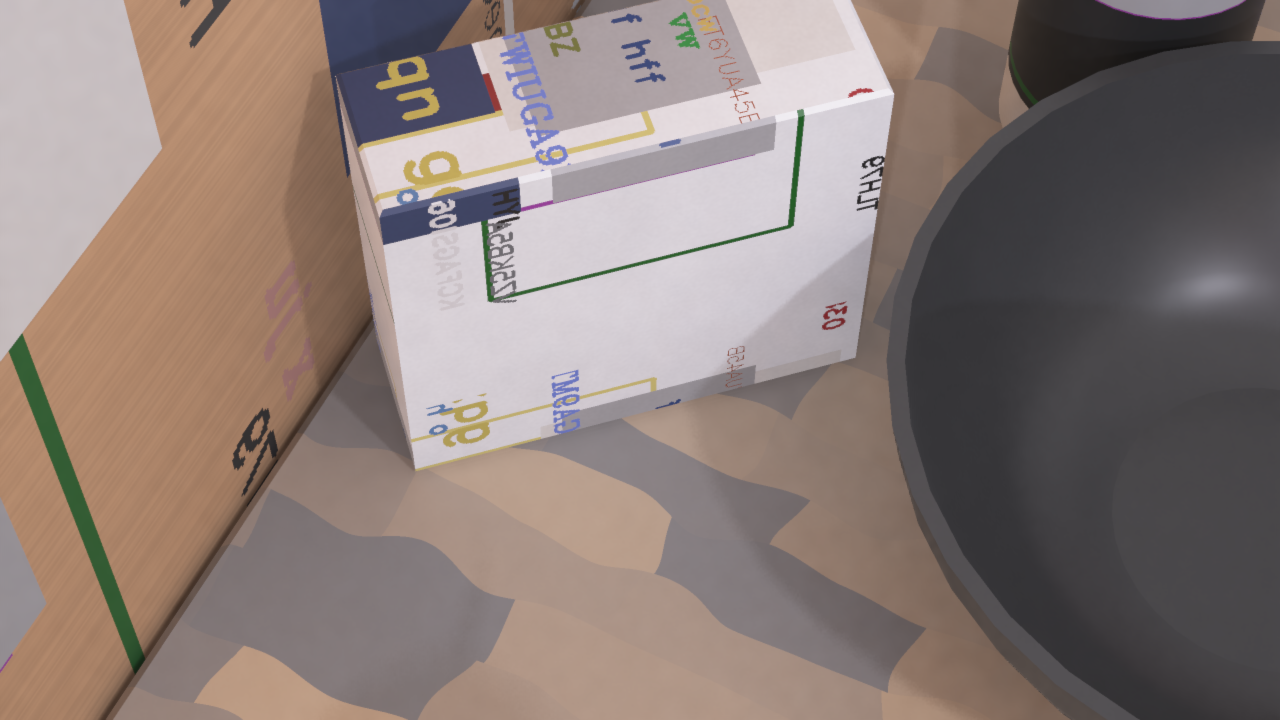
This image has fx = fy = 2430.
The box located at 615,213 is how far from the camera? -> 392 millimetres
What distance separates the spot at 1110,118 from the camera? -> 433 millimetres
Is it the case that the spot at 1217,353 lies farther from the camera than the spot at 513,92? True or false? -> true
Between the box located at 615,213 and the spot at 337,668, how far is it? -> 95 millimetres
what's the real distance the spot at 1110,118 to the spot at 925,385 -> 63 millimetres
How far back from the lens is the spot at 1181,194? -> 446 millimetres
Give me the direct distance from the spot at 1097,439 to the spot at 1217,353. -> 30 millimetres
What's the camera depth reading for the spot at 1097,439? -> 439 millimetres
